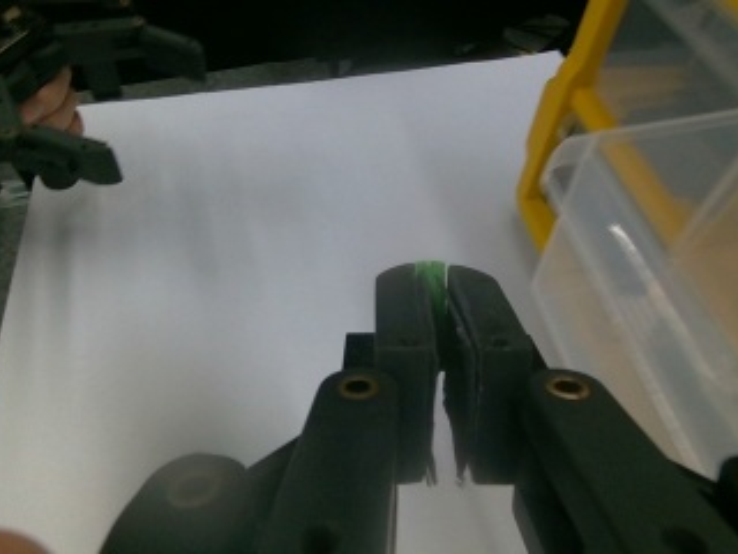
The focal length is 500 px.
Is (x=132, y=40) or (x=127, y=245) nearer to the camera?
(x=132, y=40)

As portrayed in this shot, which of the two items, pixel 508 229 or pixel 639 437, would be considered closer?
pixel 639 437

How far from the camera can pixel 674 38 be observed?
0.22 meters

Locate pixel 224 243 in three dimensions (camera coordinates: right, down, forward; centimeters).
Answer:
(-10.6, -2.5, 37.4)

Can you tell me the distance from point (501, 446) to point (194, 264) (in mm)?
322

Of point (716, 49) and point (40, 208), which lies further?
point (40, 208)

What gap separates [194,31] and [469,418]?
1.49 meters

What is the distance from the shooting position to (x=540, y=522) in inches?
2.68

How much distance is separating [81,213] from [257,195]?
0.13 metres

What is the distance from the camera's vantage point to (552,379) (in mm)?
71

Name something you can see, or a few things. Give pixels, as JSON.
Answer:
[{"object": "clear pulled-out drawer", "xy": [706, 266]}]

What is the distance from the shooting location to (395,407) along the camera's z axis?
6.7cm

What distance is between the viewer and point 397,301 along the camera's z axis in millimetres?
89

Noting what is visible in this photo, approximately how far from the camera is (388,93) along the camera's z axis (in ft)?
1.56

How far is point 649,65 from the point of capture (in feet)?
0.78

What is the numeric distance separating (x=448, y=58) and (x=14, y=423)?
1686mm

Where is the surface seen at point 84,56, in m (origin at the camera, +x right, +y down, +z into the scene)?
(-0.165, -0.128, 0.295)

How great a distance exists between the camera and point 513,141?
0.44 m
